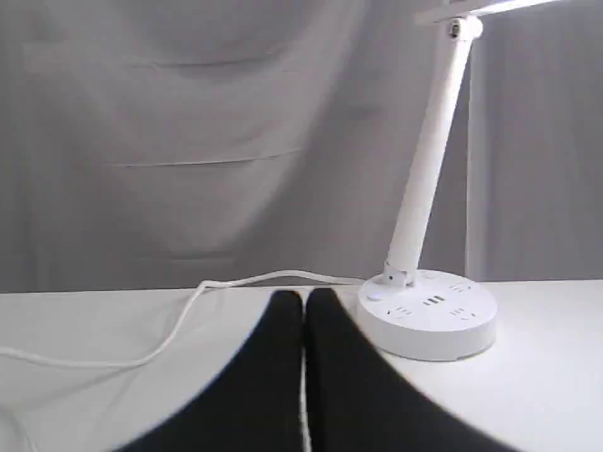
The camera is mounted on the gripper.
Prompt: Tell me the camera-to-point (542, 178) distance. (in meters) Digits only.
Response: 1.419

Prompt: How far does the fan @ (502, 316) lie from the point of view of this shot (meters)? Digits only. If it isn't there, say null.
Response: null

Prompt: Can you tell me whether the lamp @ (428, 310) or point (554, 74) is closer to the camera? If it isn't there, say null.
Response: lamp @ (428, 310)

